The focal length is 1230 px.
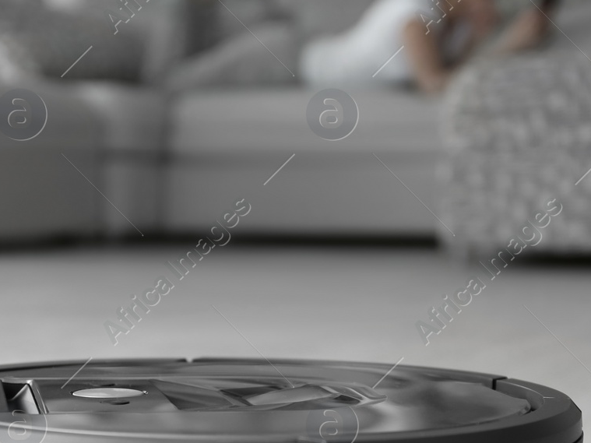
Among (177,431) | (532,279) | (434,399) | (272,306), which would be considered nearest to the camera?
(177,431)

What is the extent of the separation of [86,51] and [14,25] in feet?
0.90

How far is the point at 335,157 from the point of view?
3.70 m

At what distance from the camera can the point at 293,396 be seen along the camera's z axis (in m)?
0.61

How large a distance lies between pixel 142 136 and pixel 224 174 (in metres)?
0.28

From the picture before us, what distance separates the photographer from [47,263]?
9.67ft

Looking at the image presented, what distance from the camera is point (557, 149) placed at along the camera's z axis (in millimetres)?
2908

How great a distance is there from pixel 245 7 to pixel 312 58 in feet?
1.81

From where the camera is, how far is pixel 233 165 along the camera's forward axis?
3.81 m

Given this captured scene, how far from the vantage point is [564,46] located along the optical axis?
3930 mm

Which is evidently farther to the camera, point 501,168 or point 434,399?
point 501,168

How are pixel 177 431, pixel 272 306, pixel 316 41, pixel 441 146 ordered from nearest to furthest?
pixel 177 431
pixel 272 306
pixel 441 146
pixel 316 41

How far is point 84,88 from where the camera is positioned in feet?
12.4

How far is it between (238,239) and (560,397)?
347 cm

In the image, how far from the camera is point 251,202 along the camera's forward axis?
3801mm

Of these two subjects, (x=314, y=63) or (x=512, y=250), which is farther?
(x=314, y=63)

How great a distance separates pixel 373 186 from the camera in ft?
12.1

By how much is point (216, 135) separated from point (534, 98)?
1.20 m

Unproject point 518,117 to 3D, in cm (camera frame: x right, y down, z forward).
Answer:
(51, -24, 291)

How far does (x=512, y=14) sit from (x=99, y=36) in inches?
53.2

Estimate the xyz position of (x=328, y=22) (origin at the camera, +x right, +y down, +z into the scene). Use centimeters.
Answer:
(11, -70, 440)

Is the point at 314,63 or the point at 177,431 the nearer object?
the point at 177,431

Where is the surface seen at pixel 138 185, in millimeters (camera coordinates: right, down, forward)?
(-486, -111, 3795)
